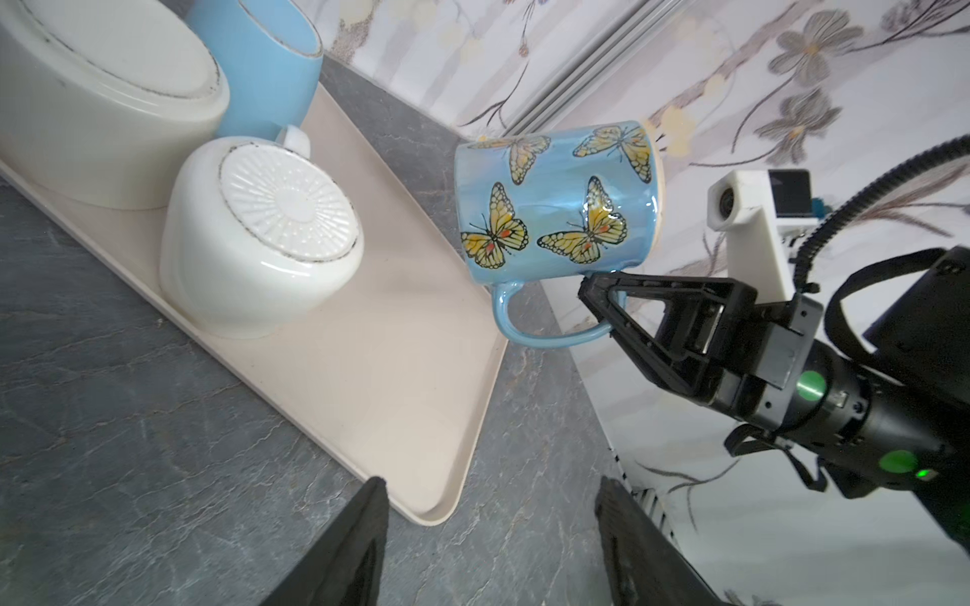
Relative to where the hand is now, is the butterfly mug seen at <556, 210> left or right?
right
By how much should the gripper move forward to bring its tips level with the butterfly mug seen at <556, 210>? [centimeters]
12.2 cm
